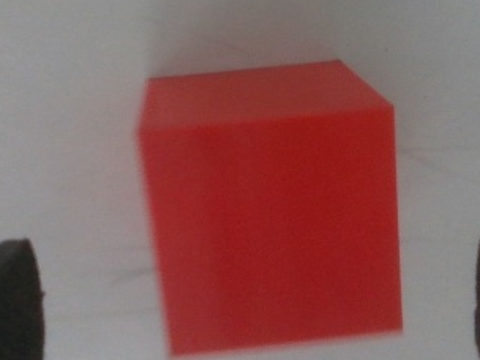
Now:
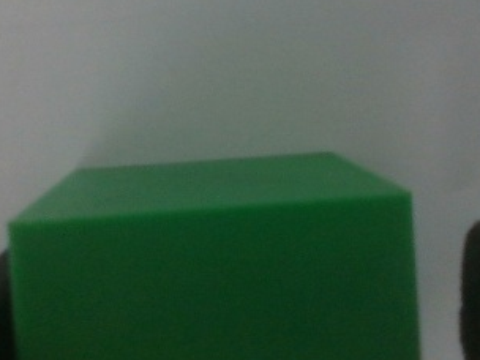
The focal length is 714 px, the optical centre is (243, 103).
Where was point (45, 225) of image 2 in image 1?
moved
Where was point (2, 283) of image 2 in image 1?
on the gripper
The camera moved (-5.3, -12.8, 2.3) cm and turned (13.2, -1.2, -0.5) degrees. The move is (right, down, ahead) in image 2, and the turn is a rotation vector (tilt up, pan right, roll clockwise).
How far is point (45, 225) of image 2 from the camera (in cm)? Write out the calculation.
Same point in image 1: it moved, so can't triangulate
Estimated depth ≈ 9.1 cm
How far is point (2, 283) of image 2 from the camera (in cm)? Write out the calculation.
Same point in image 1: it moves with the camera, so can't triangulate
Estimated depth ≈ 10.0 cm
